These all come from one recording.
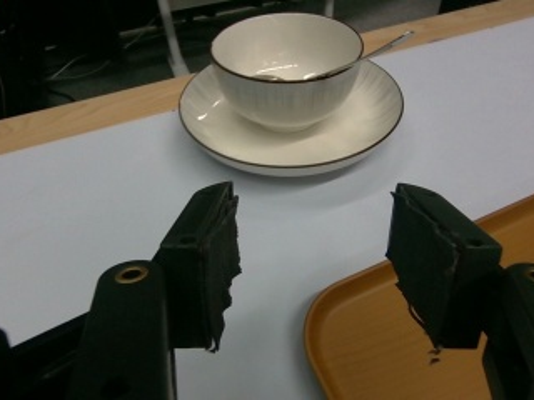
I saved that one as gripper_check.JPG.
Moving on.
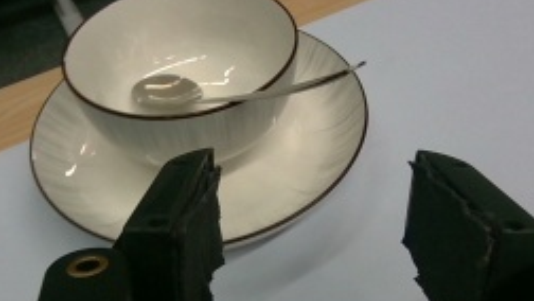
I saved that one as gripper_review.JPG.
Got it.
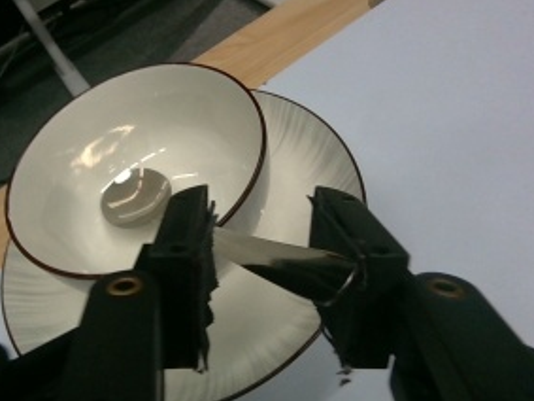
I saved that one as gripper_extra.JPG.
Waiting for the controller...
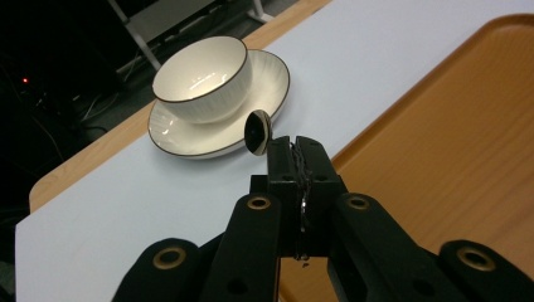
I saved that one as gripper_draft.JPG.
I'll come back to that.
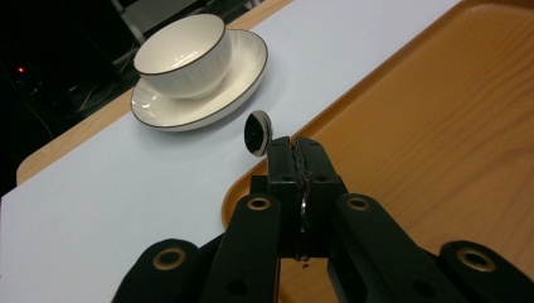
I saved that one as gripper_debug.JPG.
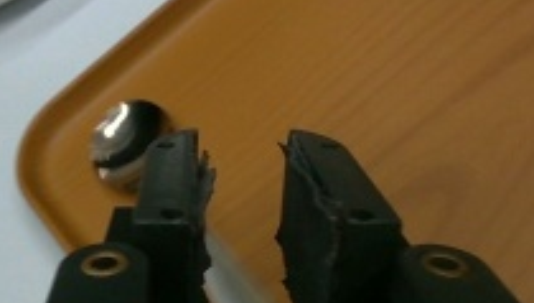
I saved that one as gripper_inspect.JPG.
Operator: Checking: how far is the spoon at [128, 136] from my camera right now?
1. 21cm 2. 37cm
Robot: 1
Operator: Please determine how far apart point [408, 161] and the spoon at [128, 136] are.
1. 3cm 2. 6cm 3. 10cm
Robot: 3
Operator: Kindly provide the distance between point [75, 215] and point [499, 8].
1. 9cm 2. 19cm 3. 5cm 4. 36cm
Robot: 2
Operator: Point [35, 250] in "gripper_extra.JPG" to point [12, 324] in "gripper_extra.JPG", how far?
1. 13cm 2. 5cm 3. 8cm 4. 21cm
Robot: 2
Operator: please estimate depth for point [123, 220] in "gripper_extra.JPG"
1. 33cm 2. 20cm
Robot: 2
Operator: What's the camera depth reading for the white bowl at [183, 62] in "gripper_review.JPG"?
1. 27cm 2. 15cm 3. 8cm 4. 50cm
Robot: 1
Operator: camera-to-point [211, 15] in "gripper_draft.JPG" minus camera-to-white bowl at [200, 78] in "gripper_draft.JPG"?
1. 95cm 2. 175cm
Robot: 2
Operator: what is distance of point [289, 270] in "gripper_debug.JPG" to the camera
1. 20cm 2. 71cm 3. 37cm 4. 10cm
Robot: 1
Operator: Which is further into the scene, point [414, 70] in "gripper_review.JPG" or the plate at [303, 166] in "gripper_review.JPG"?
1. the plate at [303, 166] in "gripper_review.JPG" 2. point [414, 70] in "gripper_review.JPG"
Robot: 2
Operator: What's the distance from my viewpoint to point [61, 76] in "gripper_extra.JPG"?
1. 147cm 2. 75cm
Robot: 1
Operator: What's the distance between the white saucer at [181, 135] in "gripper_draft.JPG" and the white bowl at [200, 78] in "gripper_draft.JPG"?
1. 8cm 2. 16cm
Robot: 1
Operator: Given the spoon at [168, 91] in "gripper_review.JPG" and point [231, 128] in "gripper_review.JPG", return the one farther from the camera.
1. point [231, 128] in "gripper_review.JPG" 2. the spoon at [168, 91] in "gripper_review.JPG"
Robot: 2
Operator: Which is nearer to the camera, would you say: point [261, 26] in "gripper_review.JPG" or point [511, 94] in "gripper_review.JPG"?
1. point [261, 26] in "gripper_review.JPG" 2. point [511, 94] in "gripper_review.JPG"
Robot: 1
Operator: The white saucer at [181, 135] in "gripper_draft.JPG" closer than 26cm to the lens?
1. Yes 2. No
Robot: 2
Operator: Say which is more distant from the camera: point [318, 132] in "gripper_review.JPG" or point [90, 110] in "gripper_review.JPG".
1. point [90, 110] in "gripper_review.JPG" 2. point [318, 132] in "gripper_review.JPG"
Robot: 2
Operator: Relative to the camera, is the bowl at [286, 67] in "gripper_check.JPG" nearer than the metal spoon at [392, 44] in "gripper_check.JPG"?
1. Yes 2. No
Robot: 1
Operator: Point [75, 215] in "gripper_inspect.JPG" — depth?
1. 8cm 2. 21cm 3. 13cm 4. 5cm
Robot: 2
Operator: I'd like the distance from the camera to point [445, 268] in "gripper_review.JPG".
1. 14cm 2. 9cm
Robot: 2
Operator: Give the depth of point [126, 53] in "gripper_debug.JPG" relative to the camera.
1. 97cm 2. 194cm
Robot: 2
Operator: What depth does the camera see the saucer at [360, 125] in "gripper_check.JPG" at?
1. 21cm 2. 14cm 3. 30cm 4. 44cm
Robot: 3
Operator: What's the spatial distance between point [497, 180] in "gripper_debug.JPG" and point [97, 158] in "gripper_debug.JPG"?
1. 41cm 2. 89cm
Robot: 1
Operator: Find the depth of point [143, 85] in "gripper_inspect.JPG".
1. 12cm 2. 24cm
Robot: 2
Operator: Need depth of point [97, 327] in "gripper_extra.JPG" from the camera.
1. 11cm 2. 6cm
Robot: 2
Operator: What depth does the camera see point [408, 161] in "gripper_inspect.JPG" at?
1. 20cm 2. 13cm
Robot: 1
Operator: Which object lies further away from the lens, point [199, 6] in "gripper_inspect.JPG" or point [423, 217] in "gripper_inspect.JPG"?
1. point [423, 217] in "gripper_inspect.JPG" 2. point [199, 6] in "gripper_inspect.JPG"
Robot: 2
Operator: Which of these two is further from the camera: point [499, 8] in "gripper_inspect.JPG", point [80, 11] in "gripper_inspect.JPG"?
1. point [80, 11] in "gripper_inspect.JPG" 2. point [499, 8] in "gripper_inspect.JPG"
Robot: 1
